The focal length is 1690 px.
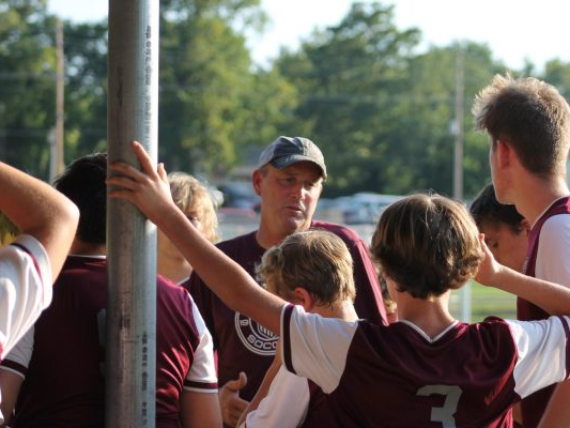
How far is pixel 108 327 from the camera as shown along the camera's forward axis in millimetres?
4436

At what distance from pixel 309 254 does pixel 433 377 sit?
79 cm

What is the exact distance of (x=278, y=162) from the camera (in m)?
8.05

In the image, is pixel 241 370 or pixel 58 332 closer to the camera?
pixel 58 332

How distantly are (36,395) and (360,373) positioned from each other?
0.92 meters

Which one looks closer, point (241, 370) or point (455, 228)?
point (455, 228)

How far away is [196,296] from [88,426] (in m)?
2.76

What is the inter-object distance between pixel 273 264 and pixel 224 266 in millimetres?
715

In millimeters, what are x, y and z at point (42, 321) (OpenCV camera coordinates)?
(-689, 305, 4795)

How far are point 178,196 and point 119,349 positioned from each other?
151 inches

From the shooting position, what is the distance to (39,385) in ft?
15.6

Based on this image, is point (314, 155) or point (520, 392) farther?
point (314, 155)

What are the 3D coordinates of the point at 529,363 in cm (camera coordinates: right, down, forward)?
(70, 42, 479)

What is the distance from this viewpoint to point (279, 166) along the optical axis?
803cm

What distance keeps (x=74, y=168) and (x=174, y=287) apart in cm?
50

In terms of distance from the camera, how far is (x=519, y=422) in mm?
6173

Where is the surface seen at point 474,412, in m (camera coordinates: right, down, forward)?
(0.53, 0.56, 4.73)

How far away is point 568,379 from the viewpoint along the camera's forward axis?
5095 millimetres

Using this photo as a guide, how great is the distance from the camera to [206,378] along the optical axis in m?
5.22

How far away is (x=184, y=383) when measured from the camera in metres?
5.20

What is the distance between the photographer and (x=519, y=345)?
15.7 feet
